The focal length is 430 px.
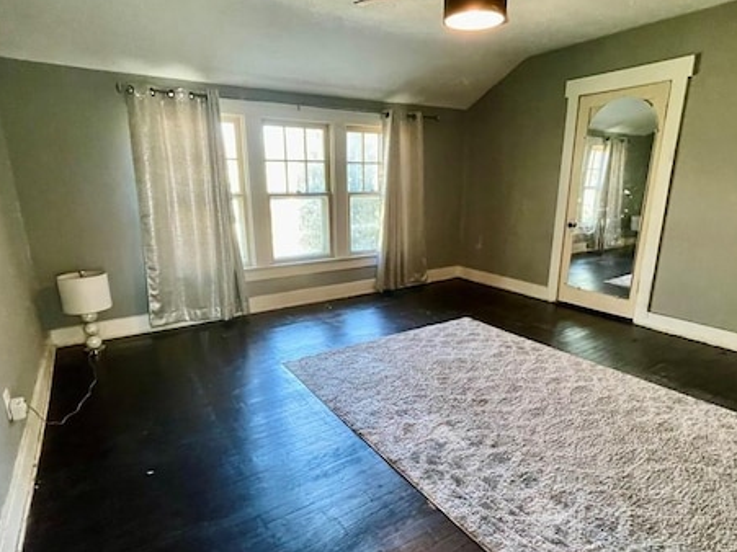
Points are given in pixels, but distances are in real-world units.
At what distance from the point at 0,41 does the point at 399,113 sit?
332 centimetres

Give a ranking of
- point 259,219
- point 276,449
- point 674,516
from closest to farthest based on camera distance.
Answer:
point 674,516 → point 276,449 → point 259,219

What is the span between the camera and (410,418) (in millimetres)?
2365

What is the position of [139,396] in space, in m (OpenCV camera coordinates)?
(-1.42, 0.76, 2.67)

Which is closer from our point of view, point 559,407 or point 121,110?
point 559,407

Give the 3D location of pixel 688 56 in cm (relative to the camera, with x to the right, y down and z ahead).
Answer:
(251, -171, 343)

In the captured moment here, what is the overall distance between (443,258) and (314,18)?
128 inches

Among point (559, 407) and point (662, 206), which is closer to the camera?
point (559, 407)

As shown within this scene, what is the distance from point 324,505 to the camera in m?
1.74

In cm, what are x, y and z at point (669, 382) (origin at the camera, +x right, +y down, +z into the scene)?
(200, 72, 280)

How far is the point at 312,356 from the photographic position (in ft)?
10.6

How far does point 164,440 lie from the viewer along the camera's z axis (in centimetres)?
220

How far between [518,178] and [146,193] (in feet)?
12.5

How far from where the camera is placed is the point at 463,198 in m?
5.62

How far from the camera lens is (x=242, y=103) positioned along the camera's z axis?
13.0 feet

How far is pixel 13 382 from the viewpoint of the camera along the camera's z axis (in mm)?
2068

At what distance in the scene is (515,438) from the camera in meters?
2.17

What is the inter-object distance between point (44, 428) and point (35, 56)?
8.54 feet

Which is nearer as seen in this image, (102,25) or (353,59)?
(102,25)

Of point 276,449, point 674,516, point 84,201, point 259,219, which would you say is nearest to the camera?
point 674,516

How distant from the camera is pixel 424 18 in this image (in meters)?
3.34

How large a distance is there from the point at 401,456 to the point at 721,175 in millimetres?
3334

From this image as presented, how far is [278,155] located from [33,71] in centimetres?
190
